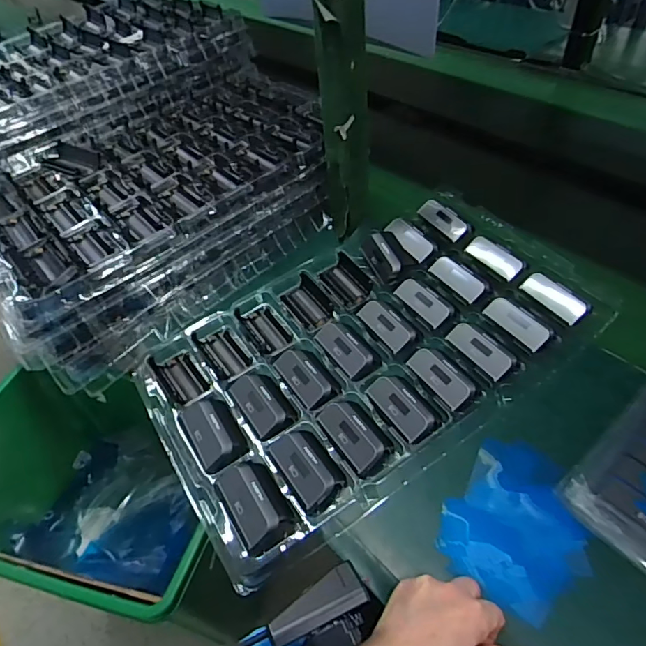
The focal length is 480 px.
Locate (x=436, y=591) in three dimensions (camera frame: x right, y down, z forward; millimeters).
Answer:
(83, 197, 348)

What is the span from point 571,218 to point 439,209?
0.41 m

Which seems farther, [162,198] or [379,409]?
[162,198]

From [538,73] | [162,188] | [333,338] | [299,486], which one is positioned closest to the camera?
[299,486]

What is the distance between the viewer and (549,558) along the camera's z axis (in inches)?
16.03

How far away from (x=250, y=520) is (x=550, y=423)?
1.049 feet

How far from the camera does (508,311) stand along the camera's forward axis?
545 millimetres

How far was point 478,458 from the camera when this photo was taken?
473 millimetres

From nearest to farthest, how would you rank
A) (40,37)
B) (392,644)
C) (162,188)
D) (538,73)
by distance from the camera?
(392,644) → (162,188) → (40,37) → (538,73)

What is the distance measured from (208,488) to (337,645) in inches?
7.86

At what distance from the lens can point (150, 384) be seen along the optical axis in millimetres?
536

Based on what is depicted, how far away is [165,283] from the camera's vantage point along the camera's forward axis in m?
0.60

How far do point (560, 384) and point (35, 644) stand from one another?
119.6cm

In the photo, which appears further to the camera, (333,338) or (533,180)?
(533,180)

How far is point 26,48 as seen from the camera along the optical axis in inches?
31.82

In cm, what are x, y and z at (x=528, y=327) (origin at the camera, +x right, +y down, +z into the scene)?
(22.6, 0.5, 52.4)

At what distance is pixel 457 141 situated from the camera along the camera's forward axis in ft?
2.74

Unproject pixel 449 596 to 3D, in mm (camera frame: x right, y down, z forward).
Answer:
(92, 199, 347)

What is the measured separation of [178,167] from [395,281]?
1.068ft

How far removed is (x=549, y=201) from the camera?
1.02 metres

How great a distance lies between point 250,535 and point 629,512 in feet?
1.07

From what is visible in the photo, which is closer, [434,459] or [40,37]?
[434,459]

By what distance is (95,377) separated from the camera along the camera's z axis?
0.58m
